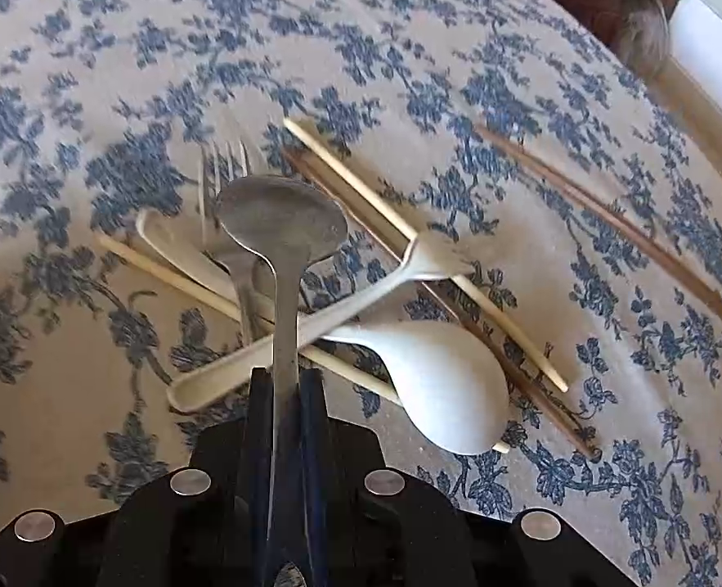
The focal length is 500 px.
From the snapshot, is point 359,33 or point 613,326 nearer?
point 613,326

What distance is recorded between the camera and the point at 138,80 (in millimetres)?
255

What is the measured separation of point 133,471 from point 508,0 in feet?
1.545

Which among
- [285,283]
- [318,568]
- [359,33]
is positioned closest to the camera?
[318,568]

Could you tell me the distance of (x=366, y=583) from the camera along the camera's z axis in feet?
0.231

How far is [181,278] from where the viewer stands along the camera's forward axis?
7.93 inches

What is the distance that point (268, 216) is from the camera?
5.94 inches

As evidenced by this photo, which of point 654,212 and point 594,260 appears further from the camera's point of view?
point 654,212

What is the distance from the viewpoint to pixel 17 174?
208 mm

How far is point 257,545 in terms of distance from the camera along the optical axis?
73mm

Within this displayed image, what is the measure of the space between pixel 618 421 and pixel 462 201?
136 mm

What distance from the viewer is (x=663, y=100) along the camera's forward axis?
1438 mm

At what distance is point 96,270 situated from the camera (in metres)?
0.195

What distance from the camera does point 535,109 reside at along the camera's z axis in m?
0.314

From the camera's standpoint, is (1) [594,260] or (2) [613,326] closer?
(2) [613,326]

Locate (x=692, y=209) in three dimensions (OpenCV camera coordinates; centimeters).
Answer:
(24.4, -5.4, 30.6)

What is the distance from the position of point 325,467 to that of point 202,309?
0.417 ft

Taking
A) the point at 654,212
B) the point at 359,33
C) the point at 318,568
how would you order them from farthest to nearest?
the point at 359,33, the point at 654,212, the point at 318,568

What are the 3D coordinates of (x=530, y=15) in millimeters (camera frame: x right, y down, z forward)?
(165, -248, 394)

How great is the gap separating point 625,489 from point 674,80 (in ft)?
5.751

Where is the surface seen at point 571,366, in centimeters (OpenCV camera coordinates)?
(10.0, 3.5, 22.2)

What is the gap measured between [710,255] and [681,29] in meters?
1.615

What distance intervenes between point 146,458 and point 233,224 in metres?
0.092
